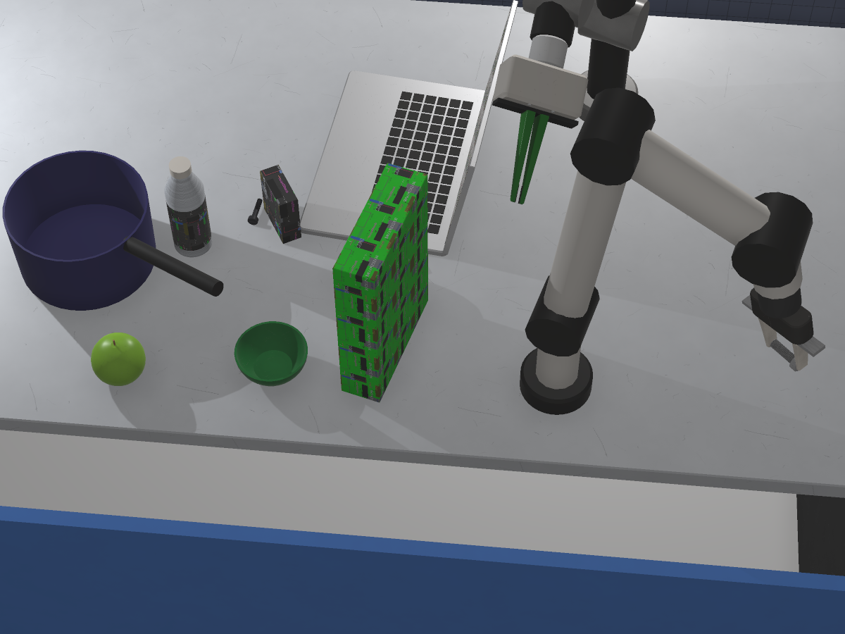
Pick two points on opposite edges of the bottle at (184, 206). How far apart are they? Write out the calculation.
Physical size ≈ 5.4 cm
Edges: (167, 210), (205, 203)
Size in pixels = √((205 - 167)² + (210 - 203)²) = 39 px
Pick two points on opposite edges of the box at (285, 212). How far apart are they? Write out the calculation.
Physical size ≈ 11.1 cm
Edges: (264, 170), (298, 238)
Size in pixels = √((298 - 264)² + (238 - 170)²) = 76 px
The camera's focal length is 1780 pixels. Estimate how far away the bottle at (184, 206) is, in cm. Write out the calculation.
Distance from the camera = focal length × physical size / size in pixels = 1780 × 5.4 / 39 = 246.5 cm
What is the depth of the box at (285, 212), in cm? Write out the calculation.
Distance from the camera = focal length × physical size / size in pixels = 1780 × 11.1 / 76 = 260.0 cm
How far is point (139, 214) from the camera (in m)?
2.570
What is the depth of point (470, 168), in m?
2.373
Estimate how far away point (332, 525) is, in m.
2.990
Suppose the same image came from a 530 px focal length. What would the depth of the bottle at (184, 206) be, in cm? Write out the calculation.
Distance from the camera = focal length × physical size / size in pixels = 530 × 5.4 / 39 = 73.4 cm
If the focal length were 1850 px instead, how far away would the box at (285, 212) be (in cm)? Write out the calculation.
Distance from the camera = focal length × physical size / size in pixels = 1850 × 11.1 / 76 = 270.2 cm
